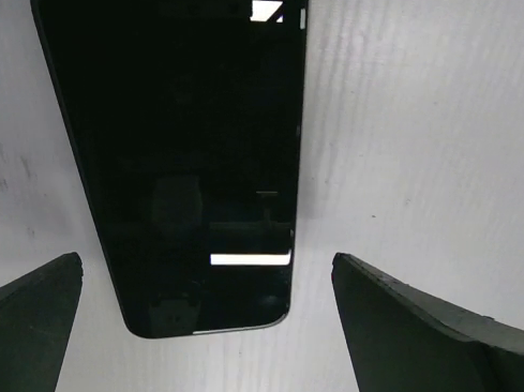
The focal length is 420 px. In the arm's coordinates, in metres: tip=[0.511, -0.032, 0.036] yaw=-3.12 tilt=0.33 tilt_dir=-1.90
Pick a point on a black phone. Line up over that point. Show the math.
Black phone: pixel (174, 48)
Going straight down, the gripper lands at: (203, 242)
Gap right in the image ≈ -0.007 m
Gap up in the image ≈ 0.070 m
Image right, in the arm's axes = (cos(yaw), sin(yaw)) = (cos(-3.12), sin(-3.12)) = (-1.000, -0.022)
Image up, in the arm's axes = (-sin(yaw), cos(yaw)) = (0.022, -1.000)
Move = gap right × image right + gap up × image up = -0.007 × (-1.000, -0.022) + 0.070 × (0.022, -1.000) = (0.009, -0.070) m
New position = tip + move = (0.511, -0.032) + (0.009, -0.070) = (0.520, -0.102) m
Distance to move = √(0.009² + (-0.070)²) = 0.071 m
Lined up before the move (within 0.02 m)? 0.071 ≥ 0.02, so no
